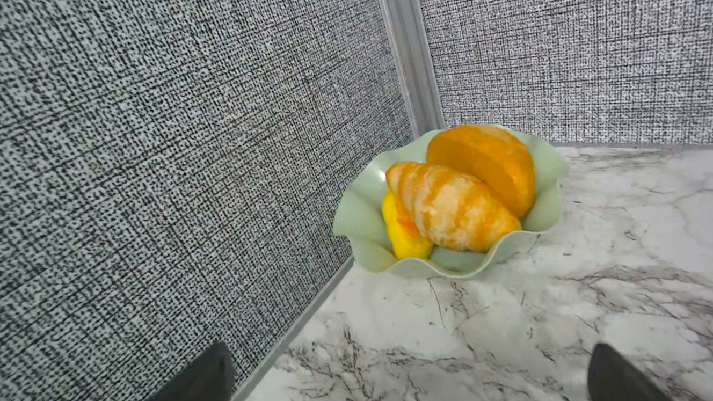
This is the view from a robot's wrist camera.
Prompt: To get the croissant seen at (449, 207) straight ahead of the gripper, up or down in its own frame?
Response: Down.

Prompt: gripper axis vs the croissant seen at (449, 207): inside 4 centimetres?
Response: No.

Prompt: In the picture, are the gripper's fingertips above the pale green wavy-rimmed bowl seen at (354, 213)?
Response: No.

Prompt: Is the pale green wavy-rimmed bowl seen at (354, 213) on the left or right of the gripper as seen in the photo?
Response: Left.

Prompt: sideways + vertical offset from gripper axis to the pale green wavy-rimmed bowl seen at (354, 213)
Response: 4.1 centimetres left; 11.3 centimetres down.

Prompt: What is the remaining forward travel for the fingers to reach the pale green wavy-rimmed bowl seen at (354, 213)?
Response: Approximately 21.8 centimetres.

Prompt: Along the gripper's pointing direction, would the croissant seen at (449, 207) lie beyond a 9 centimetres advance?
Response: Yes.

